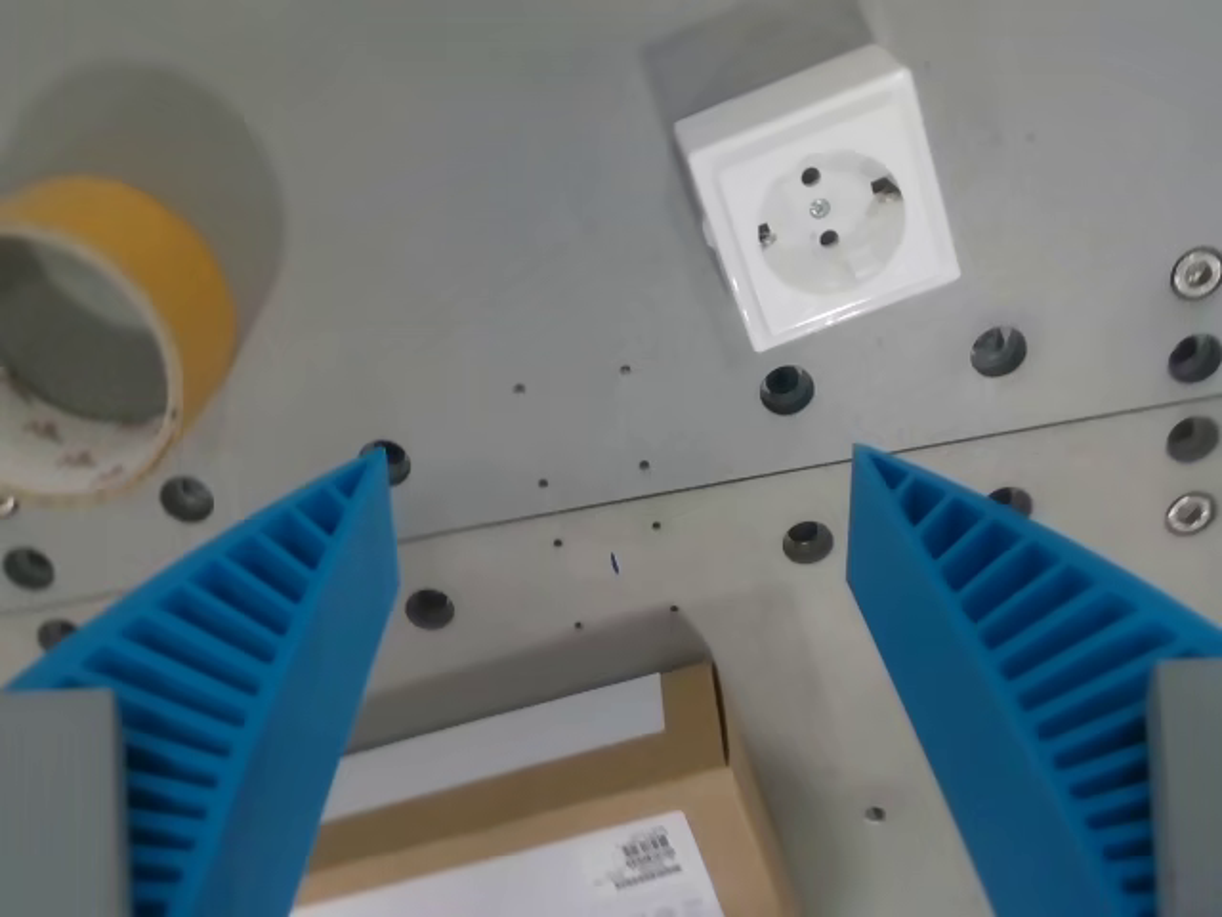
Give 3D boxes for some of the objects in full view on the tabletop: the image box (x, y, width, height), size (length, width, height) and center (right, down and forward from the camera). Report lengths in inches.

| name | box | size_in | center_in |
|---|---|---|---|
| white power socket | [676, 46, 283, 306] | [2.4, 2.4, 2.0] | [2.3, -3.1, 13.2] |

